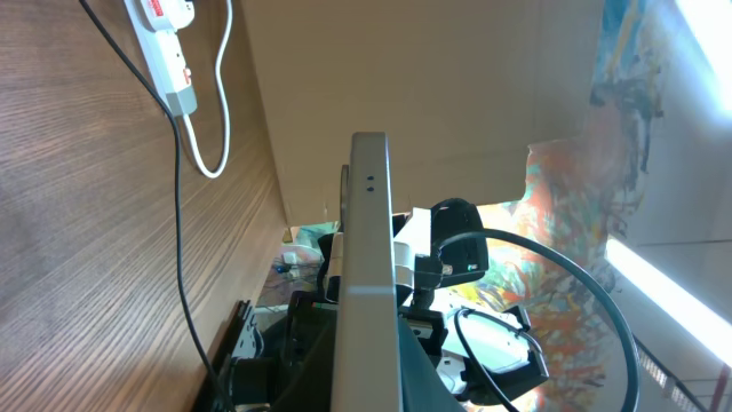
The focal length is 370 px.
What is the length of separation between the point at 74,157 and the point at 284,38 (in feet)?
1.934

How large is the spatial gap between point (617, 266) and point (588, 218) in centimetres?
40.3

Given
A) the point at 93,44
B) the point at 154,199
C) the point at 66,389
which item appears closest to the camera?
the point at 66,389

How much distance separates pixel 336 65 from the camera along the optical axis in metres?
0.832

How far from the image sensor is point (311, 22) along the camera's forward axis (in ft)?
2.606

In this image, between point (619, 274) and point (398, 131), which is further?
point (619, 274)

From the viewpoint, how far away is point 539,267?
2910 millimetres

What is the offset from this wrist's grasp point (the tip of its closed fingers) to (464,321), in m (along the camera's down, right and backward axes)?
(0.088, 0.106, -0.301)

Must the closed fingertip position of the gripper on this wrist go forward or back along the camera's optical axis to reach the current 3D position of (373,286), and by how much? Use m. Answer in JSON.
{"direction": "back", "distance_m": 0.017}

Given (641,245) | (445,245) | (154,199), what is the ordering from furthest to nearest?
(641,245) → (154,199) → (445,245)

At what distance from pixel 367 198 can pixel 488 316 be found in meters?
0.375

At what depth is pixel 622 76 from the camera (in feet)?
7.655

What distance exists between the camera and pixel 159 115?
0.453m

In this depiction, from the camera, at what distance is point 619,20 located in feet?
7.157

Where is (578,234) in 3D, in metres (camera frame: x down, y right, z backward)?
(0.203, 1.581, -2.757)

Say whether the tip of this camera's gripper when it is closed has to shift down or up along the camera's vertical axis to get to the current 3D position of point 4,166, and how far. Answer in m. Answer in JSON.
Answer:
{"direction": "up", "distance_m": 0.062}

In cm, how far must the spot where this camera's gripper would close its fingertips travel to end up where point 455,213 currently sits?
20.7

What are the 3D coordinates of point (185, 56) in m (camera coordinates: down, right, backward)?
(-0.216, -0.260, -0.528)

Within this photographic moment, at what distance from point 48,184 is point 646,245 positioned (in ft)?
11.307

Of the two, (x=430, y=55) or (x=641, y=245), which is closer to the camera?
(x=430, y=55)

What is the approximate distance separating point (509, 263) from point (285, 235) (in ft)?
7.774

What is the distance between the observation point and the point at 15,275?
0.862 ft

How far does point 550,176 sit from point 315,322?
273.1 cm

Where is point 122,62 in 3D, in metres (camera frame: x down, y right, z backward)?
(-0.156, -0.263, -0.395)

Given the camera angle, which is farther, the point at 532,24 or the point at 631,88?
the point at 631,88

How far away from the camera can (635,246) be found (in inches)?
109.95

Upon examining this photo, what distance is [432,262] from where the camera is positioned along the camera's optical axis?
0.642 ft
